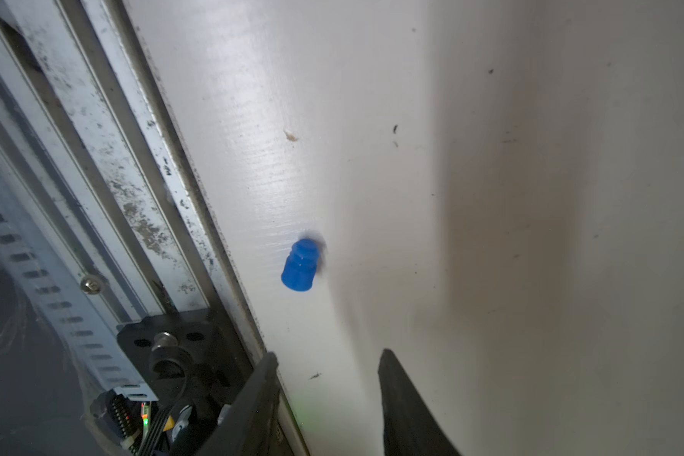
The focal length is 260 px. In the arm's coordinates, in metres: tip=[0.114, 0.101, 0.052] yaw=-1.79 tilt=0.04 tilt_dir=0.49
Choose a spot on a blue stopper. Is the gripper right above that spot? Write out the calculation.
Blue stopper: at (299, 269)
Where the gripper would land: (326, 278)
Offset right in the image: about -0.013 m
Offset up in the image: about 0.016 m
Image right, in the arm's axes = (cos(yaw), sin(yaw)) = (cos(-1.79), sin(-1.79)) = (-0.217, -0.976)
Image up, in the arm's axes = (-sin(yaw), cos(yaw)) = (0.976, -0.217)
Move = offset right * image right + offset up * image up = -0.013 * (-0.217, -0.976) + 0.016 * (0.976, -0.217) = (0.018, 0.009) m
New position = tip + move = (0.114, 0.101) + (0.018, 0.009) = (0.132, 0.110) m
Distance to move = sqrt(0.018^2 + 0.009^2) = 0.02012 m
Lined up (within 0.02 m)? 0.02012 >= 0.02, so no
